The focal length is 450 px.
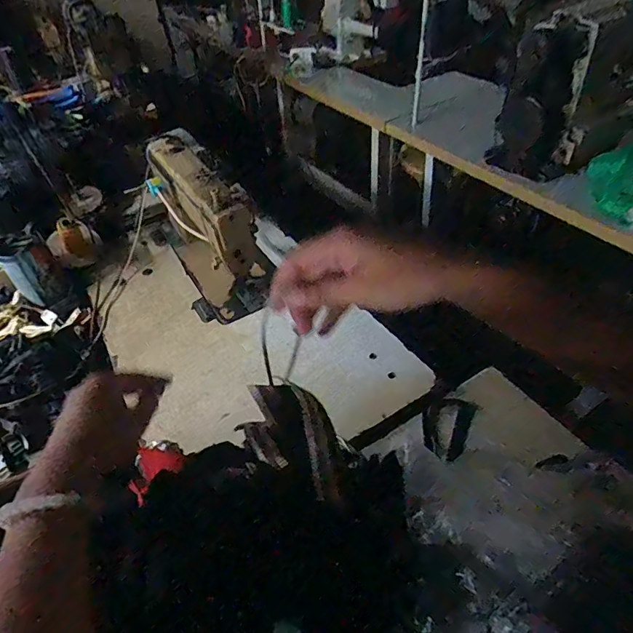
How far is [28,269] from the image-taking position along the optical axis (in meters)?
1.006

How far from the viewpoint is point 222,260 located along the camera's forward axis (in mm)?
918

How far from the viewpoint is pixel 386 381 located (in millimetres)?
825

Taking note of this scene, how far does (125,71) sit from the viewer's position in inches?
71.78

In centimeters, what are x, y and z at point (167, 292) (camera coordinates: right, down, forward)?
(-34.3, -5.4, 104.4)

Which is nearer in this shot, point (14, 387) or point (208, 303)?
point (14, 387)

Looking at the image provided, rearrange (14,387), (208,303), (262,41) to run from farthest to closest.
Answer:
(262,41) → (208,303) → (14,387)

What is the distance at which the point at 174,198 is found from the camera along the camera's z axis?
1055 mm

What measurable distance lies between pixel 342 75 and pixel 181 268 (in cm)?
150.7

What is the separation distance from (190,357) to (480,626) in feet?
2.173

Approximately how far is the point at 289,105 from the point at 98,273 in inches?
62.14

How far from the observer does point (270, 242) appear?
3.766 feet

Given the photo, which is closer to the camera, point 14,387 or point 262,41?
point 14,387

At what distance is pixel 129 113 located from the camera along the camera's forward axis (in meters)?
1.897

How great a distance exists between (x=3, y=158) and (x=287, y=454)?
1.254m

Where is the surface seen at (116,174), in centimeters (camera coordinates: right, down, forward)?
(-60.3, -42.9, 136.8)

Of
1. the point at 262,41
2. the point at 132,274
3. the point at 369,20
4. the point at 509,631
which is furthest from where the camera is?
the point at 262,41

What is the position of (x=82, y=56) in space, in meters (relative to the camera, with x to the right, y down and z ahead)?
(-0.940, -1.046, 1.822)

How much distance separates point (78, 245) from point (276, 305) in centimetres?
94.3

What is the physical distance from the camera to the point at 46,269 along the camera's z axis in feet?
3.355

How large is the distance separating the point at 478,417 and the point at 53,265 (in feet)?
3.119

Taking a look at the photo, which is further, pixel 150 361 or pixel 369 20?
pixel 369 20

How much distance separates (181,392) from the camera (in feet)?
2.696
